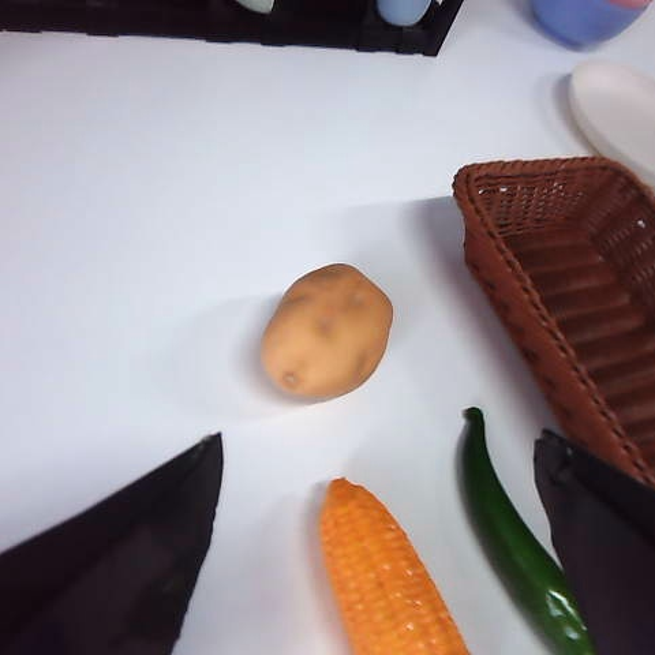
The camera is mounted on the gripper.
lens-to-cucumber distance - 0.33 m
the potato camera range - 0.32 m
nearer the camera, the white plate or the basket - the basket
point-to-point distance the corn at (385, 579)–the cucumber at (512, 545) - 0.09 m
